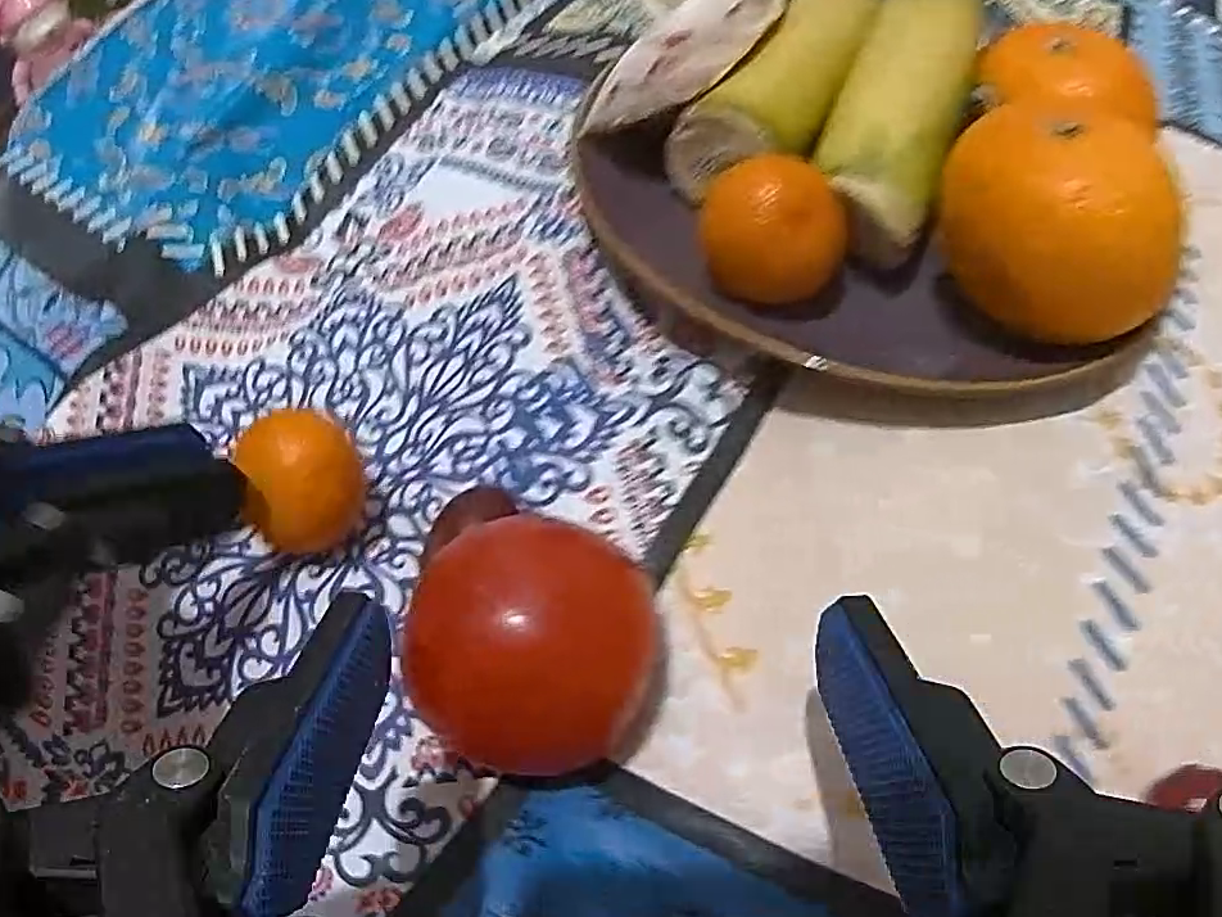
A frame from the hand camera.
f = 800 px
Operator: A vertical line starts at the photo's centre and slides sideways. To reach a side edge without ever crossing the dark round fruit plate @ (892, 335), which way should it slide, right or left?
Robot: left
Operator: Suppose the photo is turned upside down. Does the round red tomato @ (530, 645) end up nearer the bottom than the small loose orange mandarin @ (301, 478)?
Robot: no
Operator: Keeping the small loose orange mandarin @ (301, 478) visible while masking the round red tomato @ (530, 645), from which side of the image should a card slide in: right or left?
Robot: right
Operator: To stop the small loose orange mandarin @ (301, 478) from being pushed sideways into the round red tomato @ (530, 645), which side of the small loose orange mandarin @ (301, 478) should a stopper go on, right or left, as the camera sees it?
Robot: right
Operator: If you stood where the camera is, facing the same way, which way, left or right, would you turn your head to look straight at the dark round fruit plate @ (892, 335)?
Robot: right
